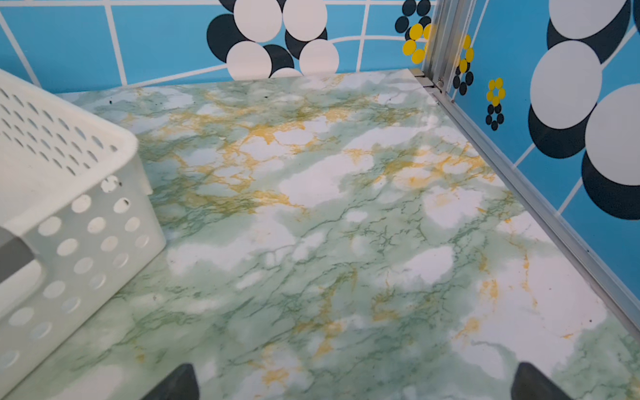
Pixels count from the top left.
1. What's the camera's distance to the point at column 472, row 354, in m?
Looks like 0.189 m.
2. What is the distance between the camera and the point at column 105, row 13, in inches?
Looks like 14.5 in.
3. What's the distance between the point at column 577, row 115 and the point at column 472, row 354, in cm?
I'd say 25.2 cm.
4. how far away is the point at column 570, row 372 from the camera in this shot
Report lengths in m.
Looks like 0.184 m.
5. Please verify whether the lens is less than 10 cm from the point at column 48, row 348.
no
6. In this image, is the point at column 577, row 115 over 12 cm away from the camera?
yes
